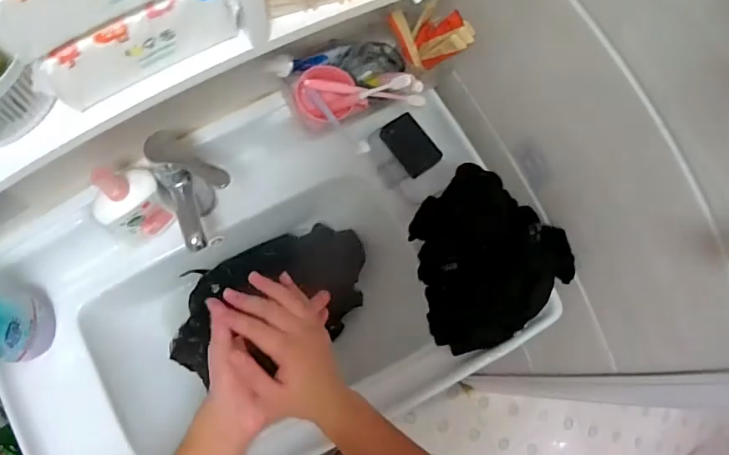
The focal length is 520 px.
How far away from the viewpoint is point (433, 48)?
0.681 meters

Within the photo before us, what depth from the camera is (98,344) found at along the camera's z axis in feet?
2.245

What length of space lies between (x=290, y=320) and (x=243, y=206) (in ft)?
1.012

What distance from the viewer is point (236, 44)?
1.358 feet

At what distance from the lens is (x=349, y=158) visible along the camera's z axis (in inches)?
31.94

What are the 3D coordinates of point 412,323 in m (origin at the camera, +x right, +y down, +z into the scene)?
(0.070, 0.133, 0.720)

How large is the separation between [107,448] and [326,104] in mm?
582

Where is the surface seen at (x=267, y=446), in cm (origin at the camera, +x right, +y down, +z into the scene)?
(-13.0, 31.2, 68.1)

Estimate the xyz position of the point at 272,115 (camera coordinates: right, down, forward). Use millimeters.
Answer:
(-130, -164, 731)

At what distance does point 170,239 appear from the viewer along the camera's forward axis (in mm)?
712

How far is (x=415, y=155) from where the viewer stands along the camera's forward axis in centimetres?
76.3

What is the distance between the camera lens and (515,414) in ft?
4.803

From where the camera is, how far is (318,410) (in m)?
0.471

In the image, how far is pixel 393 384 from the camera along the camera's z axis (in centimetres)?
70.7
